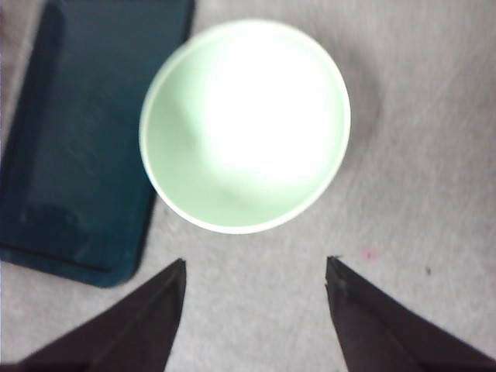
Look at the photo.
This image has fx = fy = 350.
<question>Find the true width of the bowl located at x=243, y=123. Answer in inches.</question>
<answer>around 5.4 inches</answer>
<question>Not the pixel distance, the real one: how far is the bowl located at x=243, y=123 from the tray located at x=85, y=132 in inches?</question>
<answer>around 5.6 inches</answer>
<question>How far does the camera sit from the tray located at x=85, y=132 in inches?</question>
<answer>around 12.1 inches</answer>
<question>For this image, determine the depth of the bowl located at x=243, y=123. Answer in inches.</question>
<answer>around 11.0 inches</answer>
